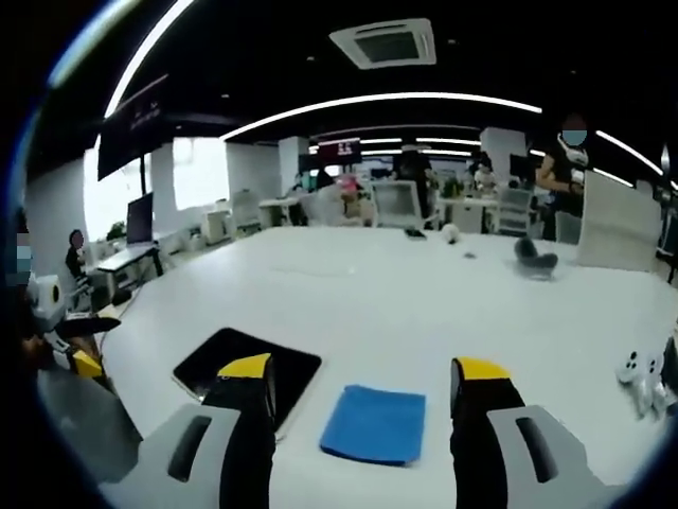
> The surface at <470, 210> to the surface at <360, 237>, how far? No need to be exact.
2.1 metres
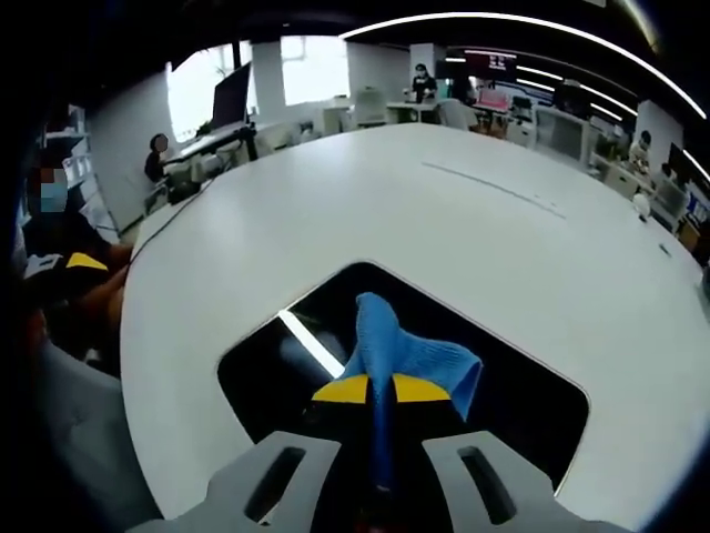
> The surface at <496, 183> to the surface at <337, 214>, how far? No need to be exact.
0.3 metres
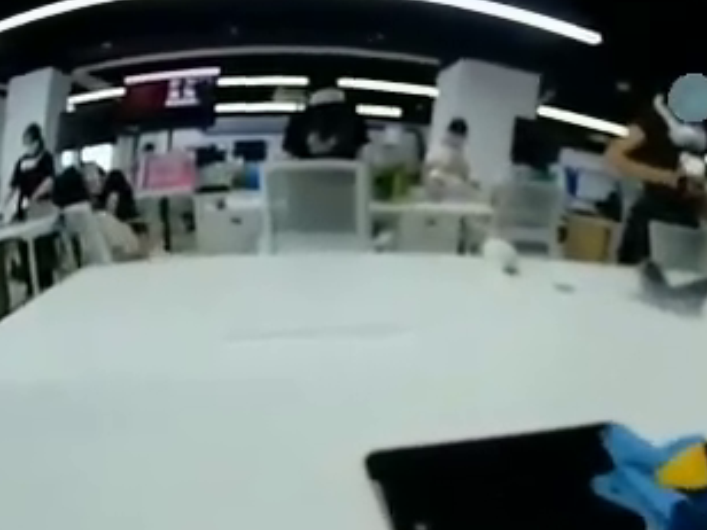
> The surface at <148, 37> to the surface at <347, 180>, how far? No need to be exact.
4.7 metres
